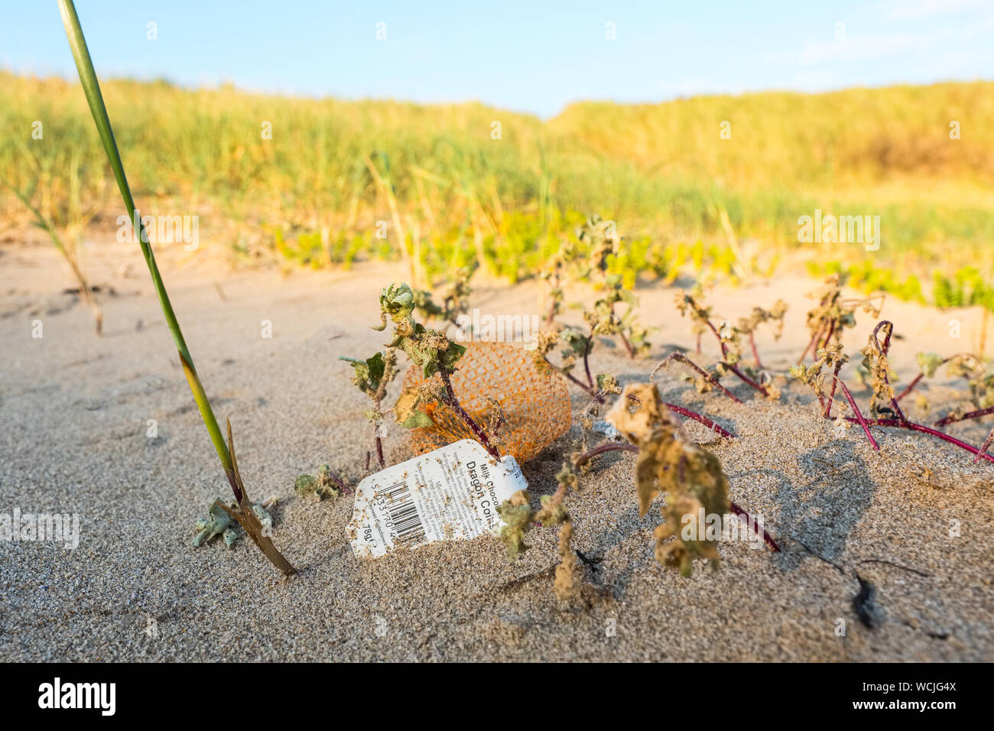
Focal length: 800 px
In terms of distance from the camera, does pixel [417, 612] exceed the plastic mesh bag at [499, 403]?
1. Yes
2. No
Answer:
2
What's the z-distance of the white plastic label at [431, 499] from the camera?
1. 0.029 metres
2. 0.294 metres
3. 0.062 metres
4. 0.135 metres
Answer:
2
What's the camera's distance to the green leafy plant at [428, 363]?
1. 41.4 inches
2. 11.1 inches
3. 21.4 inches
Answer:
2
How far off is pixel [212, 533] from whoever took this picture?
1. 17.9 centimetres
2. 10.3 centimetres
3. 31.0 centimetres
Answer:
3
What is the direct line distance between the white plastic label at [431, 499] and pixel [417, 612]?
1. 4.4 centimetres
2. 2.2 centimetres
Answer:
1
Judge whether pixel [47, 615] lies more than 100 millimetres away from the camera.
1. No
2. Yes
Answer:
2
